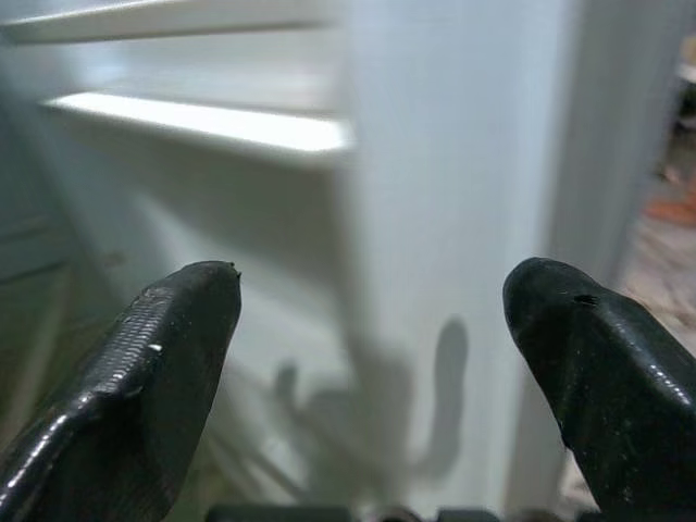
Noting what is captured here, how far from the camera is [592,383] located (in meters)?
0.073

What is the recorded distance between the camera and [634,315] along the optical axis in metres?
0.070

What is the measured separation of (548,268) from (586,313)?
0.020 meters

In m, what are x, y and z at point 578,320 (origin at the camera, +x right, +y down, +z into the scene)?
(0.040, 0.011, 0.077)

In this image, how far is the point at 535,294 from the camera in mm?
90

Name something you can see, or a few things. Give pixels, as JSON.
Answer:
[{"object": "white door shelf", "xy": [219, 124]}]

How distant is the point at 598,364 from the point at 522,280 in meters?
0.028

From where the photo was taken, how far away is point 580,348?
0.076 metres

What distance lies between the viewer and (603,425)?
0.229 feet

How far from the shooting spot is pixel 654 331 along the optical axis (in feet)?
0.223

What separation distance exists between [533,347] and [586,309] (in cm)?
1.8

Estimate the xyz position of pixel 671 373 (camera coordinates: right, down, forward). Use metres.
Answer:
(0.045, 0.016, 0.061)

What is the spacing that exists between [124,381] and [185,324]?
0.015m

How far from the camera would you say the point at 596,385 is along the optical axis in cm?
7.1

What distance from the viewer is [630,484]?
64 millimetres
